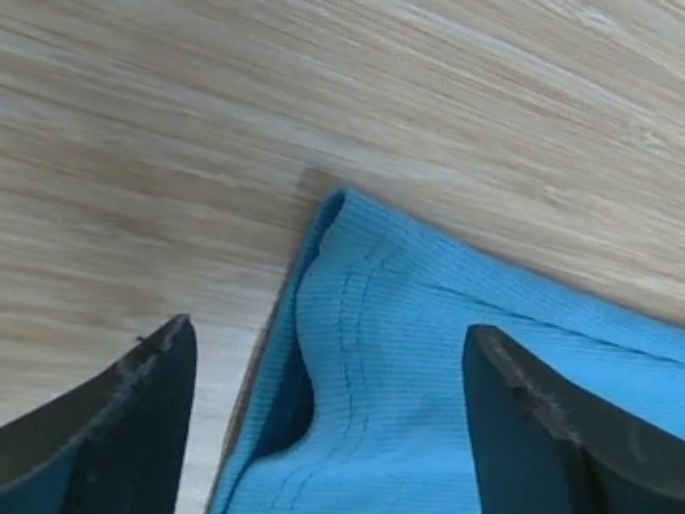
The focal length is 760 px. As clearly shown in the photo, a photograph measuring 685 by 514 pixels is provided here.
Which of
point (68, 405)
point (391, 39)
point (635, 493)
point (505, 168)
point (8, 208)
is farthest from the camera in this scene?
point (505, 168)

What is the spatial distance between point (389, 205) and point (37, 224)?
77 millimetres

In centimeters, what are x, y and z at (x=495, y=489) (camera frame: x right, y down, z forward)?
(2.3, 3.5, 11.4)

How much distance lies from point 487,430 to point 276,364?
66 millimetres

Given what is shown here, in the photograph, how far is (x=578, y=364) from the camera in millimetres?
211

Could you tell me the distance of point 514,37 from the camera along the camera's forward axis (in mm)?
179

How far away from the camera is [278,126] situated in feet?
0.524

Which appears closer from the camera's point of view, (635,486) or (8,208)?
(635,486)

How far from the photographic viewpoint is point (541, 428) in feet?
0.297

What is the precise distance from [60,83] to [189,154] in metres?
0.028

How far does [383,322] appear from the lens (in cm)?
17.7

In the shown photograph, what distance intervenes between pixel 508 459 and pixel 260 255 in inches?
3.11

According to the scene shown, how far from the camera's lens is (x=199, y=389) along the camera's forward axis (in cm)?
16.8

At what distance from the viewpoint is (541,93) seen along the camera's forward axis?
7.36 inches

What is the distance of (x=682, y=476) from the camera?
2.89 inches

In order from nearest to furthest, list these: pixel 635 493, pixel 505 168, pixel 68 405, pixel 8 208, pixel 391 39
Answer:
pixel 635 493, pixel 68 405, pixel 8 208, pixel 391 39, pixel 505 168

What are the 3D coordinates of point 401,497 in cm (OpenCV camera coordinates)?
(1.6, 6.4, 20.2)

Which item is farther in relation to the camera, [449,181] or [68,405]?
[449,181]

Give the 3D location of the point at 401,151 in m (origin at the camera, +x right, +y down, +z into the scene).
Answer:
(0.014, -0.024, 0.174)

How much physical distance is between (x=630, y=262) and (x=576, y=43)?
0.220ft

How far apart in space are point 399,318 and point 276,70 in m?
0.064

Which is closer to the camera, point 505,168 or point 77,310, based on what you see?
point 77,310

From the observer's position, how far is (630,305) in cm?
22.1
